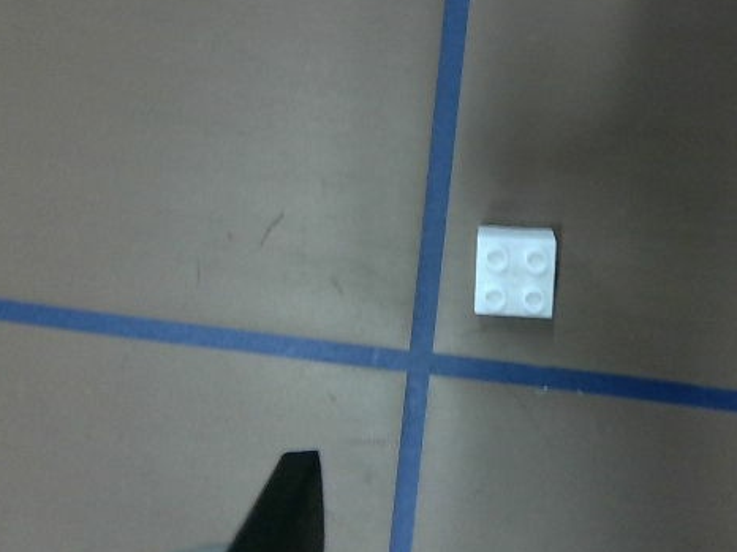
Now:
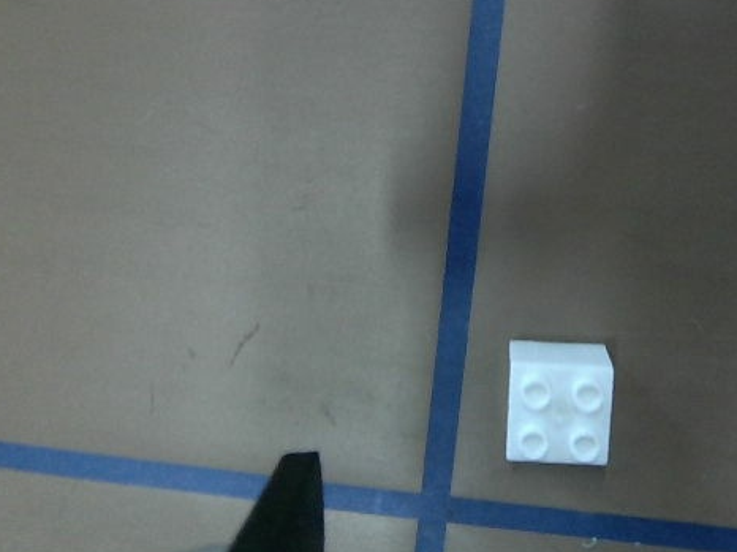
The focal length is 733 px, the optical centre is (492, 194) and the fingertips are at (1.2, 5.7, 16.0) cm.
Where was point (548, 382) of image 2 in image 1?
[505, 250]
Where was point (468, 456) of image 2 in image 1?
[447, 319]
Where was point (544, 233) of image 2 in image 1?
[505, 140]
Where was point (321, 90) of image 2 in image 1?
[333, 25]
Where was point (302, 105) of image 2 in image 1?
[318, 37]
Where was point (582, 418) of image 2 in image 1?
[532, 278]
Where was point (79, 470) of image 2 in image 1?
[139, 332]
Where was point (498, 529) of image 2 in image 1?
[470, 379]
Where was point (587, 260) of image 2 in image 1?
[538, 162]
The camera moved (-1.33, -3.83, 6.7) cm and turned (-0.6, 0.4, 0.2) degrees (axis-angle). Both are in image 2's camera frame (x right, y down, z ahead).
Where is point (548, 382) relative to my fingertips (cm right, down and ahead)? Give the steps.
Same point in image 1: (505, 250)
Lens distortion: small
Corrected for the turn = (505, 250) rotated by (0.6, -0.4, -0.2) degrees = (500, 242)
Shift in y = 242 − 382 = -140 px
Pixels from centre = 242 − 194 = 48 px
Depth = (focal length × move down − pixels from centre × move ahead) ÷ shift = (733 × (-3.83) − 48 × 6.7) ÷ (-140) = (-2807.39 − 321.6) ÷ (-140) = -3128.99 ÷ (-140) = 22.3 cm
Right of the camera = (x − centre x) × depth ÷ focal length = (548 − 492) × 22.3 ÷ 733 = 1.7 cm
Down from the camera = (y − centre y) × depth ÷ focal length = (382 − 194) × 22.3 ÷ 733 = 5.7 cm
Offset = (right, down, depth) − fingertips = (1.7, 5.7, 22.3) − (1.2, 5.7, 16.0) = (0.5, 0.0, 6.3) cm
Between the fingers? no
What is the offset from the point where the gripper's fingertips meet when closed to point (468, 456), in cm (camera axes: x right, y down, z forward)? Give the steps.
Same point in image 1: (447, 319)
Lens distortion: small
Corrected for the turn = (447, 319) rotated by (0.6, -0.4, -0.2) degrees = (442, 311)
Shift in y = 311 − 456 = -145 px
Pixels from centre = 311 − 194 = 117 px
Depth = (focal length × move down − pixels from centre × move ahead) ÷ shift = (733 × (-3.83) − 117 × 6.7) ÷ (-145) = (-2807.39 − 783.9) ÷ (-145) = -3591.29 ÷ (-145) = 24.8 cm
Right of the camera = (x − centre x) × depth ÷ focal length = (468 − 492) × 24.8 ÷ 733 = -0.8 cm
Down from the camera = (y − centre y) × depth ÷ focal length = (456 − 194) × 24.8 ÷ 733 = 8.9 cm
Offset = (right, down, depth) − fingertips = (-0.8, 8.9, 24.8) − (1.2, 5.7, 16.0) = (-2.0, 3.2, 8.8) cm
Between the fingers? no
